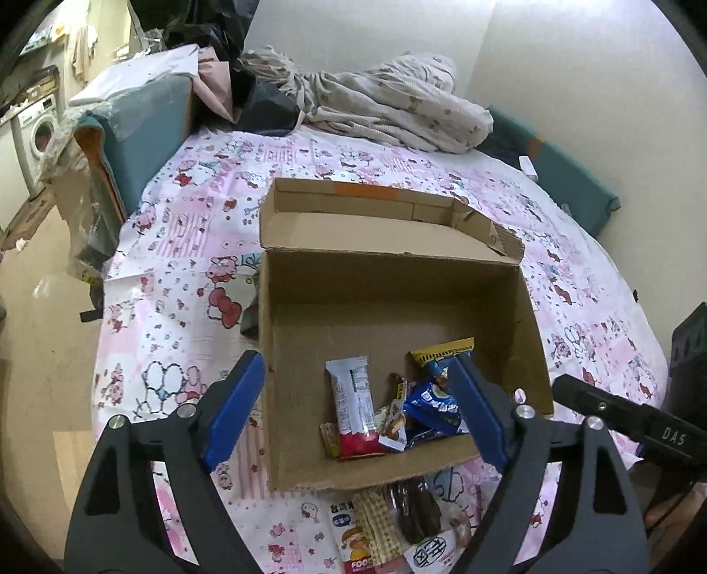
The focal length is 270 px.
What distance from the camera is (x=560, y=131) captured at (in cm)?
85.6

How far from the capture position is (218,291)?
321 mm

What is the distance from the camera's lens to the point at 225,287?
1.079 feet

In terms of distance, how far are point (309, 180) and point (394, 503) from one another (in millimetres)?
403

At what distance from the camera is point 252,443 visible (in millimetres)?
221

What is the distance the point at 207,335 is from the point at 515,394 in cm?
38.2

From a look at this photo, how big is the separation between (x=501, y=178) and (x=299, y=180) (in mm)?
879

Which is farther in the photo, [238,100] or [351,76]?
[351,76]

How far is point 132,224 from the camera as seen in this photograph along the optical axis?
342 mm

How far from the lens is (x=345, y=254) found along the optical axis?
0.227 metres

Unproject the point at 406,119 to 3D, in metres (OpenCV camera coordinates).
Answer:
(0.181, -0.576, 0.826)

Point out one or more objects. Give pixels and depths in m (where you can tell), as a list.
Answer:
- crumpled blanket [398, 111]: 0.812 m
- teal cushion [142, 133]
- open cardboard box [283, 336]: 0.281 m

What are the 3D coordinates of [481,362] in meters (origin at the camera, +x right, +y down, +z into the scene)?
(0.167, 0.105, 0.324)

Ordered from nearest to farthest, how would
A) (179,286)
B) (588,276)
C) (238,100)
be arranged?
(179,286), (588,276), (238,100)

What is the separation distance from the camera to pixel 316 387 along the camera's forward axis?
0.265 m

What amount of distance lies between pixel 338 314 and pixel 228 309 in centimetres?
13.9

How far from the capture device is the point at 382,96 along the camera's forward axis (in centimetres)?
80.1

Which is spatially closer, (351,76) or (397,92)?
(397,92)
